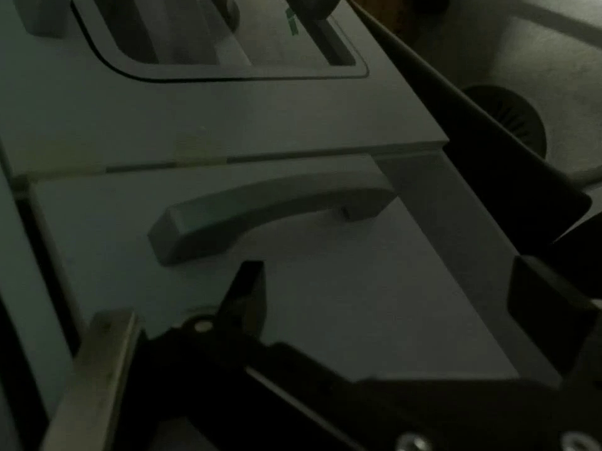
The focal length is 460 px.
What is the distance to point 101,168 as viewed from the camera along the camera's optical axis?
0.529ft

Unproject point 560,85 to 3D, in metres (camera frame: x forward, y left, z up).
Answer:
(0.750, -0.425, 0.230)

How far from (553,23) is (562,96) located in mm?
118

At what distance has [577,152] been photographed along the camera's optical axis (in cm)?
74.6

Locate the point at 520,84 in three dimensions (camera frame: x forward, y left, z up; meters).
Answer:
(0.792, -0.380, 0.245)

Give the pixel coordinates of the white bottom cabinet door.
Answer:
(344, 326)

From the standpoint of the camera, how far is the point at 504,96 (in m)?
0.813

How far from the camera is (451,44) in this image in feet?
2.847

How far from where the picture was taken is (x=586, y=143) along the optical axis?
735 millimetres

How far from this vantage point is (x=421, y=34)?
2.976ft

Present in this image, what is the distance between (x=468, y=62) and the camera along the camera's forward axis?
0.850 meters

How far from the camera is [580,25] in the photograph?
0.718 meters
